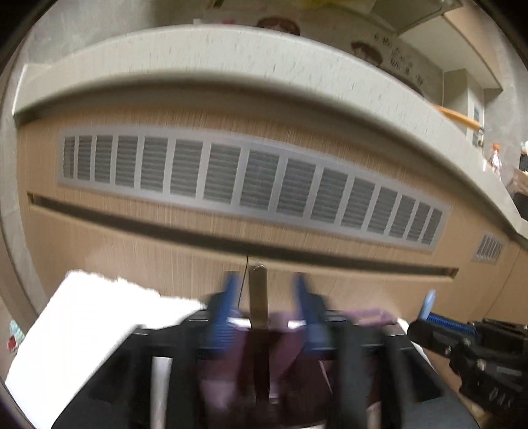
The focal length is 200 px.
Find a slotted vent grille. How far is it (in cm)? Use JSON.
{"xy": [268, 181], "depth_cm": 19.3}
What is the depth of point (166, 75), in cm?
13.4
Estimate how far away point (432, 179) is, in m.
0.199
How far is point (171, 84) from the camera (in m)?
0.150
